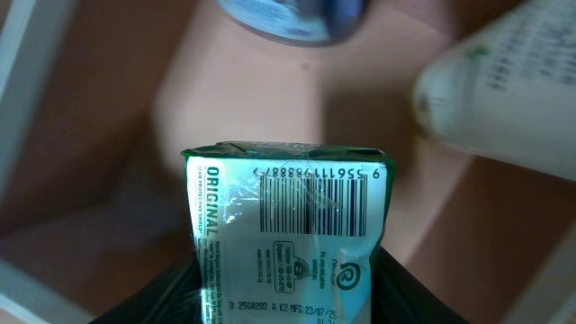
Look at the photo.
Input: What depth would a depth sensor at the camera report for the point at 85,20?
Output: 0.112 metres
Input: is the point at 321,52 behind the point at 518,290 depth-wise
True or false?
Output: True
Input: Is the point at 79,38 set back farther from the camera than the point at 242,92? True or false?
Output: False
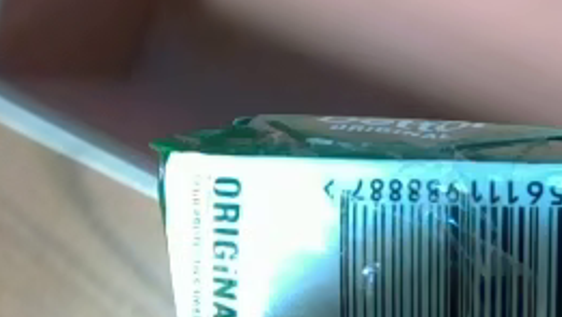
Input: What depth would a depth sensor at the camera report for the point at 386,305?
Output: 0.071 metres
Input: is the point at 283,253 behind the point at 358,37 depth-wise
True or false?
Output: False
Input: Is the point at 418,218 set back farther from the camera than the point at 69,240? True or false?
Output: False
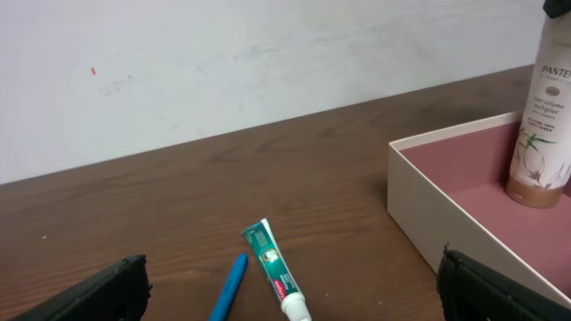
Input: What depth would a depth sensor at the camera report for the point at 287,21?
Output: 0.539 metres
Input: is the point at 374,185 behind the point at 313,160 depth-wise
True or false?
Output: False
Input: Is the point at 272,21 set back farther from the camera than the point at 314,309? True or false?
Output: True
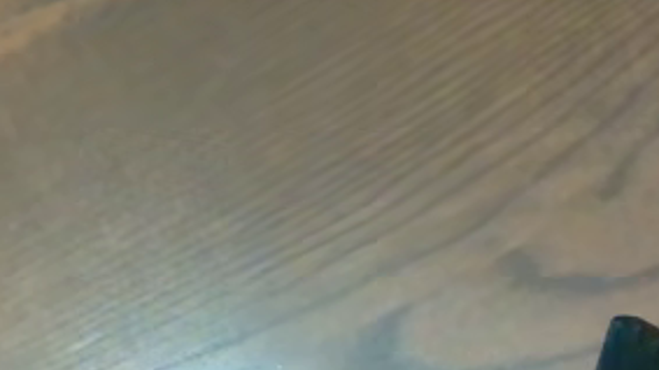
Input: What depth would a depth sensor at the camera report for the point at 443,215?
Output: 0.349 metres
